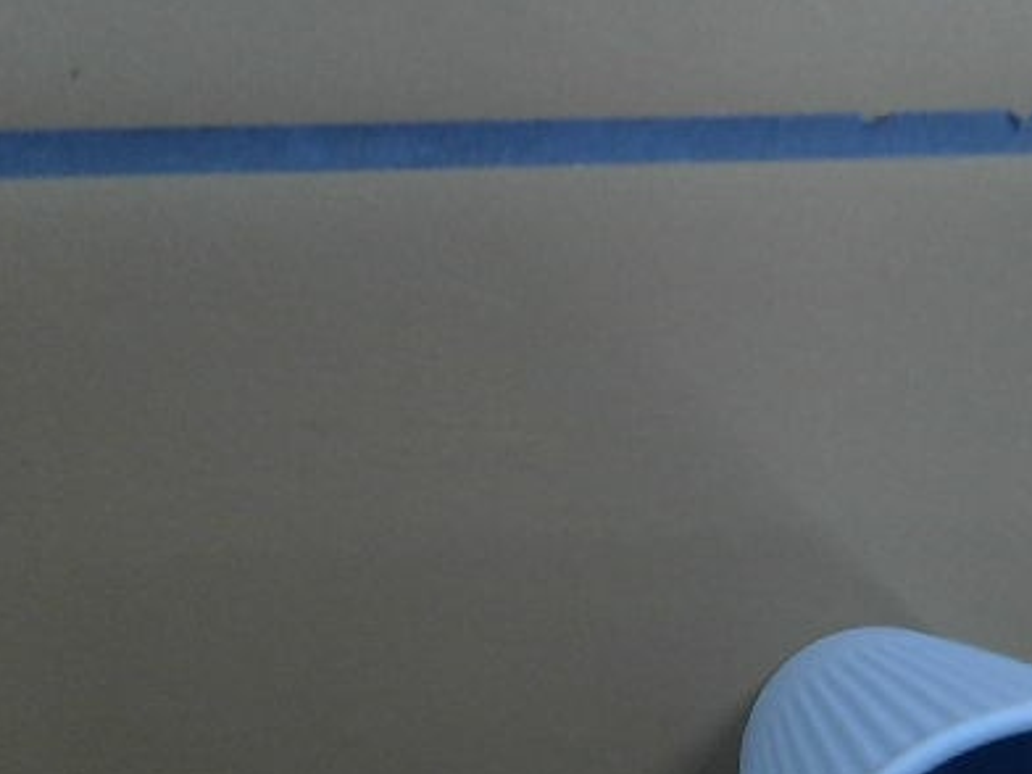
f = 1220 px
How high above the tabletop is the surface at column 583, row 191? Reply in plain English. It's 0.0cm up.
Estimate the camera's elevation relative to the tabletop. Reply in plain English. The camera is at 25.2cm.
